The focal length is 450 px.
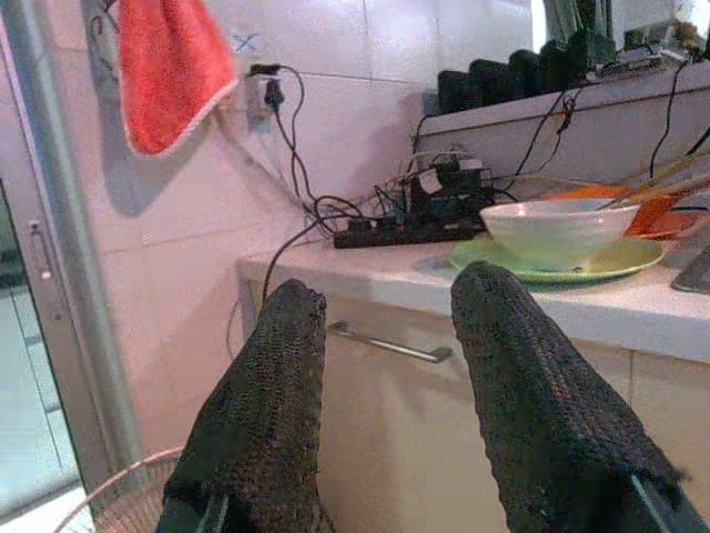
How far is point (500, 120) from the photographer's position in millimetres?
931

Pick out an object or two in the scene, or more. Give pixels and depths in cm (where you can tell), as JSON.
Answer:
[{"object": "bowl", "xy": [554, 228]}, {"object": "red cloth", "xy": [173, 67], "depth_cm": 59.6}]

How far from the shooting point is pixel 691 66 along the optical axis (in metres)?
0.697

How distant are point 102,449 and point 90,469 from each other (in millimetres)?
36

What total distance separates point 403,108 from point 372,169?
182 millimetres

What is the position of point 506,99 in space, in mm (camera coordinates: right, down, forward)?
(323, -364, 977)

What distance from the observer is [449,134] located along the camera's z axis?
1.041 meters

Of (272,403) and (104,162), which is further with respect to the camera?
(104,162)

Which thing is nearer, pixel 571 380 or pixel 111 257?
pixel 571 380

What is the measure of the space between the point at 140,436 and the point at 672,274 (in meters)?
0.762

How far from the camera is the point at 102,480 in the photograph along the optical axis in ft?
2.509

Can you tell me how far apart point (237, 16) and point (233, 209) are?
332 mm

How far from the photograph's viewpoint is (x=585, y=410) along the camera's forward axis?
0.060 metres

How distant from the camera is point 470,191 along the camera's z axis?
2.986 ft

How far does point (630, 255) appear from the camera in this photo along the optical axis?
480mm

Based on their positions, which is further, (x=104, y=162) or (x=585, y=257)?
(x=104, y=162)

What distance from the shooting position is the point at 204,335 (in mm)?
778

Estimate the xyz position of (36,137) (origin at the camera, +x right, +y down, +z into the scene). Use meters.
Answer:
(-0.491, -0.196, 0.680)
